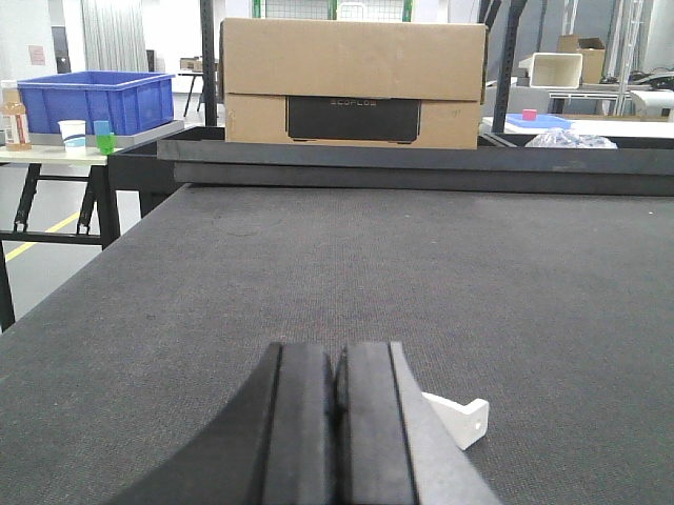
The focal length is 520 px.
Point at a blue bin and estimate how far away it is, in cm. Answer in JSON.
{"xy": [97, 100], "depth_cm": 137.7}
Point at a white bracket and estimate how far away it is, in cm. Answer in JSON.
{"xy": [463, 418], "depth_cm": 32.5}
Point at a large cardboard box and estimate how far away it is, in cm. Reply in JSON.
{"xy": [354, 82], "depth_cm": 92.2}
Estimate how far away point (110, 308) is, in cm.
50.2
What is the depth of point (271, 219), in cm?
78.1
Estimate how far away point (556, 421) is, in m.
0.356
